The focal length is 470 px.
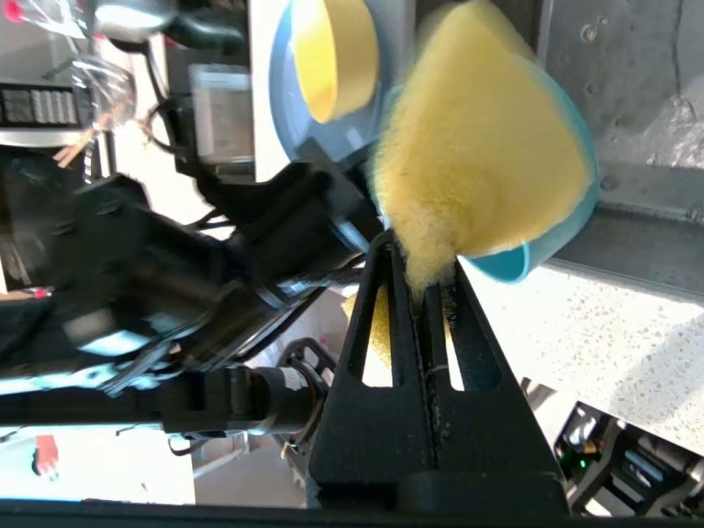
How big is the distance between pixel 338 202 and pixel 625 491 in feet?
3.278

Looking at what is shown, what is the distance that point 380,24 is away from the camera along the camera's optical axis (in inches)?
17.40

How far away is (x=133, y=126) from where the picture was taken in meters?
1.056

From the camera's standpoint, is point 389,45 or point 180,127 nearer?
point 389,45

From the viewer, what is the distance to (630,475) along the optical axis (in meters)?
0.937

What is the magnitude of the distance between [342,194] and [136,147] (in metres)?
0.994

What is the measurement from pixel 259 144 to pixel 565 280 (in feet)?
1.536

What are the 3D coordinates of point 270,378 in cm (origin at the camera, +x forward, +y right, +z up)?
(60.9, -10.4, -14.7)

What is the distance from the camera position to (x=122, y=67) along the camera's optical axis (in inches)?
41.96

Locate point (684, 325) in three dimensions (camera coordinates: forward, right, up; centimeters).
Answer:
(29.6, 21.4, -4.0)

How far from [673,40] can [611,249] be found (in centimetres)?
23.4

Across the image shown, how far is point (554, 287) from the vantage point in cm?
36.1

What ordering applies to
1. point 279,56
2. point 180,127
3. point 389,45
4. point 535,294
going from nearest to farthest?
1. point 535,294
2. point 389,45
3. point 279,56
4. point 180,127

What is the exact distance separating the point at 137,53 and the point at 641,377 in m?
1.028

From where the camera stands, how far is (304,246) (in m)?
0.260

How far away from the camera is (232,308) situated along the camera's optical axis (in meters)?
0.268

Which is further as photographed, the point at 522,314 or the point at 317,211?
the point at 522,314

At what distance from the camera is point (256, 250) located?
26.3cm

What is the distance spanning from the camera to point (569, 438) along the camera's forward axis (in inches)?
42.13

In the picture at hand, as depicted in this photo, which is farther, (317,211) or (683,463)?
(683,463)

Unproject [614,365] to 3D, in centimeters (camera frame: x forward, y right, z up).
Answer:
(33.5, 18.9, -7.4)

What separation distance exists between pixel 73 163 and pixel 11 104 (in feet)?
0.562

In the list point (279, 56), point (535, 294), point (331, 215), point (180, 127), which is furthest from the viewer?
point (180, 127)
